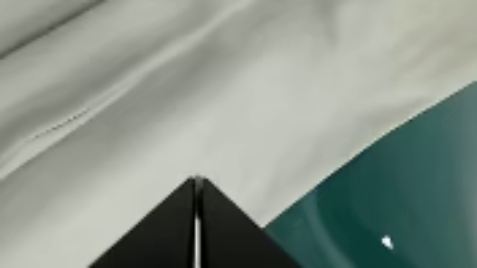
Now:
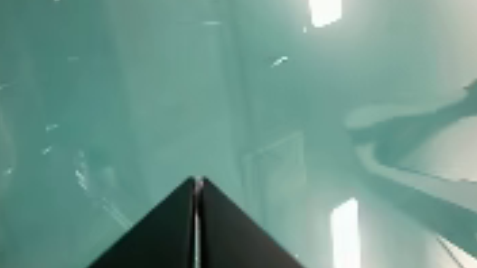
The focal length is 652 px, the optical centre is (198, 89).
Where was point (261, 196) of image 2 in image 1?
out of view
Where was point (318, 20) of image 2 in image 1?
out of view
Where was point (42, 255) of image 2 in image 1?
out of view
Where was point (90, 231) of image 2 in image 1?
out of view
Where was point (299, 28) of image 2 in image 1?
out of view
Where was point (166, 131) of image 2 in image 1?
out of view
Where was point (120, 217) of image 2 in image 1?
out of view
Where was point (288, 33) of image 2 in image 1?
out of view
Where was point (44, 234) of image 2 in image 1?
out of view
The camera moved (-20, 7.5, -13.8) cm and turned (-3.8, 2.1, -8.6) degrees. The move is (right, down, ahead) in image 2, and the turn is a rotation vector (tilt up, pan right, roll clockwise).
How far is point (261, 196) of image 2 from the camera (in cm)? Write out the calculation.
Match in image 1: out of view, so can't triangulate
Depth ≈ 39.6 cm
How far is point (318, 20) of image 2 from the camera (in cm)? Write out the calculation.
Match in image 1: out of view, so can't triangulate
Depth ≈ 38.1 cm
